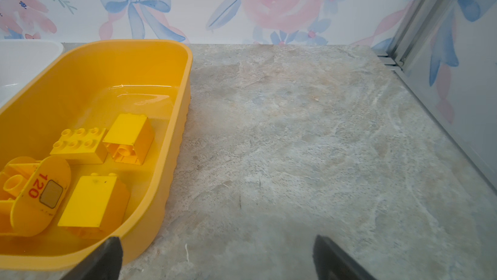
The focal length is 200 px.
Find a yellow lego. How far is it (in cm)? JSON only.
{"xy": [128, 140], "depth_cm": 19.8}
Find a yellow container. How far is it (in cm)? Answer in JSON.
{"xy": [110, 79], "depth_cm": 29.8}
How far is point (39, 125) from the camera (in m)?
0.211
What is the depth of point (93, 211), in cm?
15.4
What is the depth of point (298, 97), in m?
0.287
